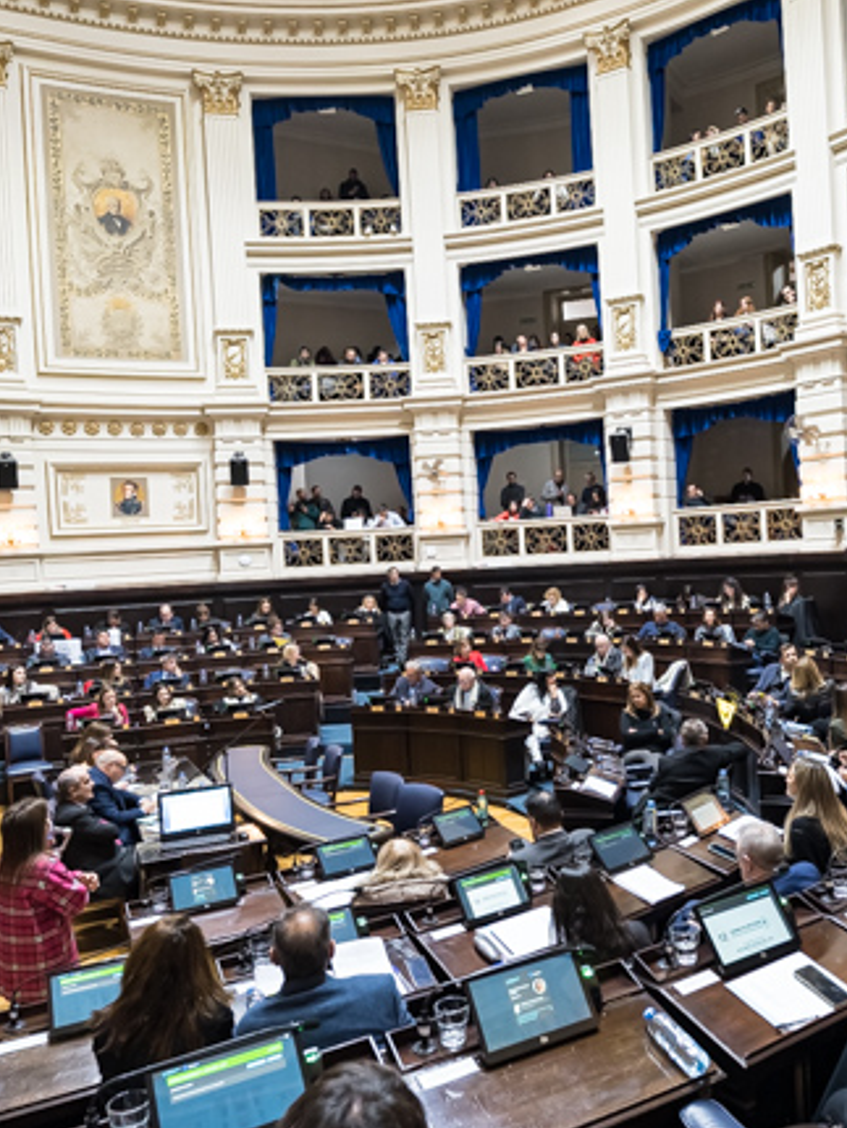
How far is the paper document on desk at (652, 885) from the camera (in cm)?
463.9
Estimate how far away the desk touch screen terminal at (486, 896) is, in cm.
442.2
